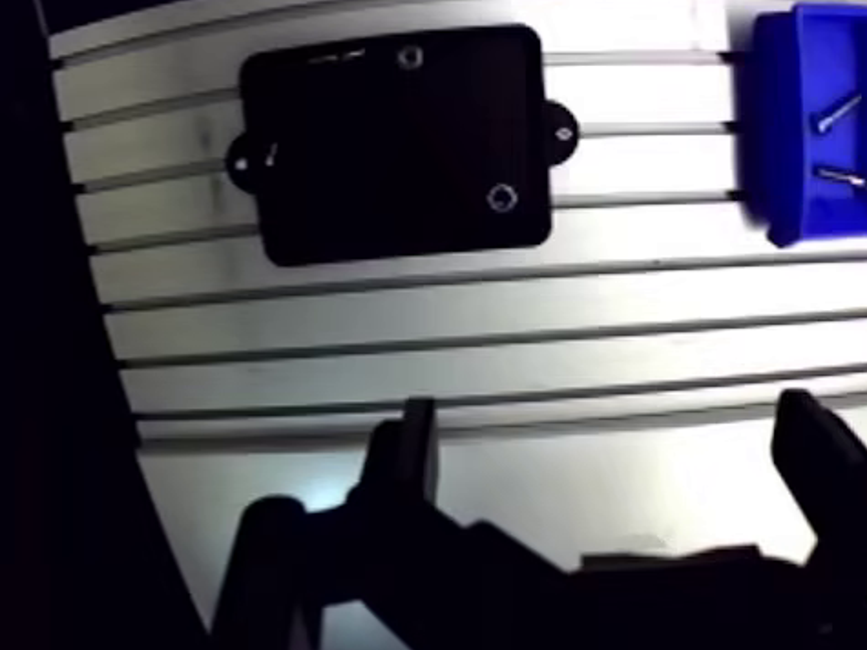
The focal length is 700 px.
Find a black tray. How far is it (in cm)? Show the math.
Pixel: (384, 161)
Edges: (392, 35), (410, 257)
Size in the image = √((410 - 392)² + (257 - 35)²) = 223 px
True size ≈ 15.2 cm
Depth = focal length · true size / size in the image = 700 · 15.2 / 223 = 47.7 cm
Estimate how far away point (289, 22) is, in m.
0.429
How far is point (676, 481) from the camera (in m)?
0.561
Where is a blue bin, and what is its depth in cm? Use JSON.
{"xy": [780, 134], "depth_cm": 42.2}
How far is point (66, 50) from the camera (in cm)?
42.8
